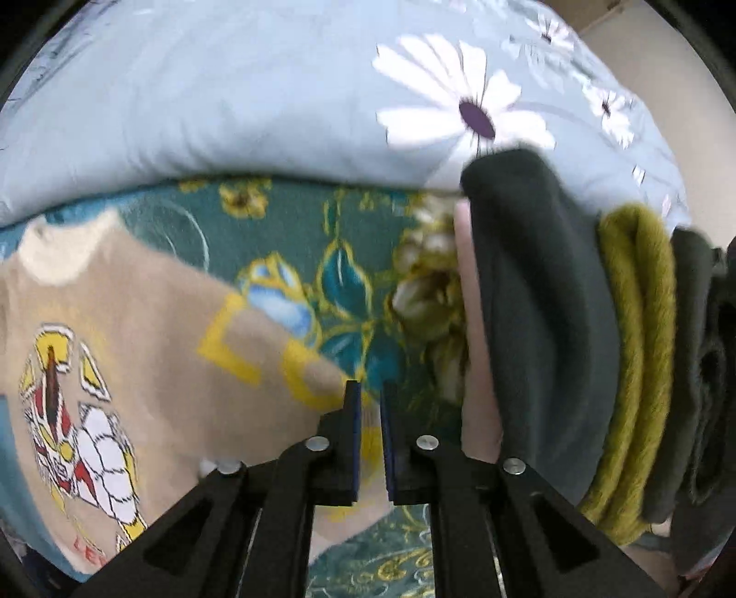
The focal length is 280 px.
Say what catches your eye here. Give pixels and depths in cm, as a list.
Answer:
- pale daisy-print duvet [230, 106]: 14.3 cm

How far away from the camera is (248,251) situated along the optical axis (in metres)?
0.194

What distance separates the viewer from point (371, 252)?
0.217 m

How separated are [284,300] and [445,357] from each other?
138 millimetres

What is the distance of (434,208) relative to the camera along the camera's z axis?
0.226 meters

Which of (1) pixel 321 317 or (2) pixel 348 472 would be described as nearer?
(2) pixel 348 472

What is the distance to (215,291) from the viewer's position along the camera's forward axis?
0.164 meters

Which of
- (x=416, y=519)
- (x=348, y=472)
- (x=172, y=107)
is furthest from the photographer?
(x=416, y=519)

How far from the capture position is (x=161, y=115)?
132 millimetres

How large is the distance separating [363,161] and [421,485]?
19.4 centimetres

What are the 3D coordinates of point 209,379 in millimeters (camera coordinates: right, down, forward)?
(-102, 42, 162)

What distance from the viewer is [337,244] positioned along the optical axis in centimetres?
21.1

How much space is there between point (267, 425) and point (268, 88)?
0.234 m

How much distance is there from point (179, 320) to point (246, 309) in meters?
0.050

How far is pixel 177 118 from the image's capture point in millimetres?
135

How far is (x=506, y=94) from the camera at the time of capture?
194mm

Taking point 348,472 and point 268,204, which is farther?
point 268,204

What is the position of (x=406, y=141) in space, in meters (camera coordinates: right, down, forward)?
(0.029, -0.127, 0.180)
